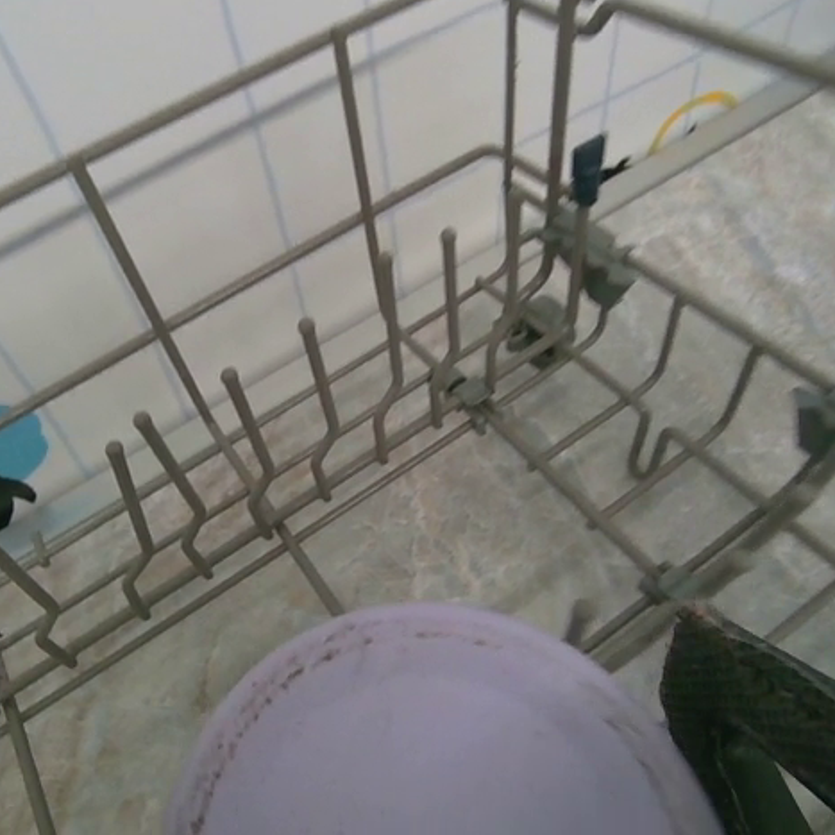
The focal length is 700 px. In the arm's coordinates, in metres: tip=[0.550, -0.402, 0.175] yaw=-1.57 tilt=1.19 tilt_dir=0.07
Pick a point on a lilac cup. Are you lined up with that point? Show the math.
Lilac cup: at (440, 737)
Going straight down, the gripper lands at: (331, 650)
Error right in the image ~ 0.014 m
Error up in the image ~ -0.015 m
Image right, in the arm's axes = (cos(yaw), sin(yaw)) = (cos(-1.57), sin(-1.57)) = (0.001, -1.000)
Image up, in the arm's axes = (-sin(yaw), cos(yaw)) = (1.000, 0.001)
Move = error right * image right + error up * image up = 0.014 * (0.001, -1.000) + (-0.015) * (1.000, 0.001) = (-0.015, -0.014) m
Goal = tip + move = (0.550, -0.402) + (-0.015, -0.014) = (0.535, -0.416) m
Distance to move = sqrt((-0.015)**2 + (-0.014)**2) = 0.021 m
Lined up (within 0.02 m)? 0.021 >= 0.02, so no
